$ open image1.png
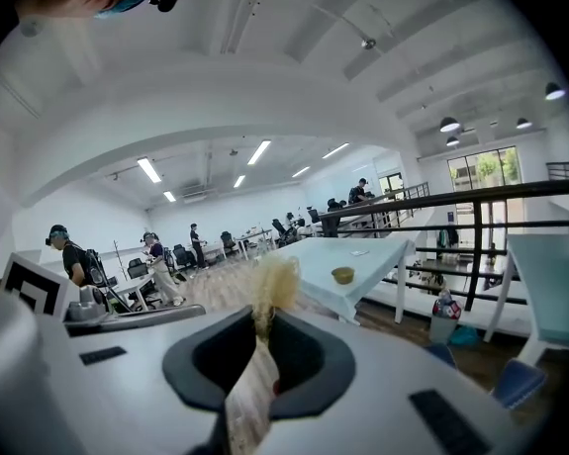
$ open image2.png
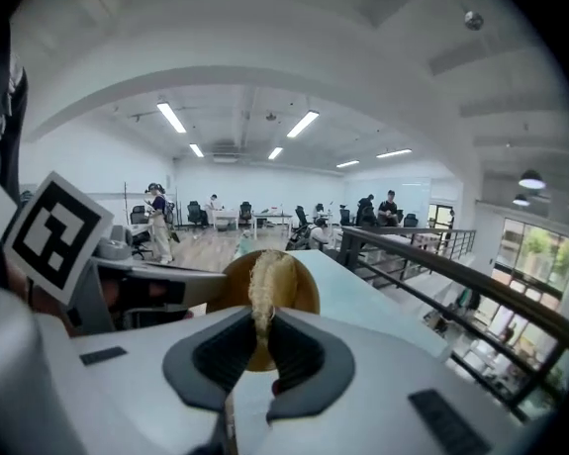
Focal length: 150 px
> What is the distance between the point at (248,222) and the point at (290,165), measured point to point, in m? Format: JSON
{"value_m": 2.98}
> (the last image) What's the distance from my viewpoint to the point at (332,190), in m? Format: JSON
{"value_m": 6.57}
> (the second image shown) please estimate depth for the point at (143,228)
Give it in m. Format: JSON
{"value_m": 2.02}
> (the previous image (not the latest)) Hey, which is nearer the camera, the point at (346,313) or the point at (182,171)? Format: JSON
{"value": "point at (346,313)"}
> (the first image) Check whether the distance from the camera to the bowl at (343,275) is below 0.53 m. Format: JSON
{"value": false}
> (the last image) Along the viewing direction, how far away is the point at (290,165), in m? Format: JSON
{"value_m": 6.01}
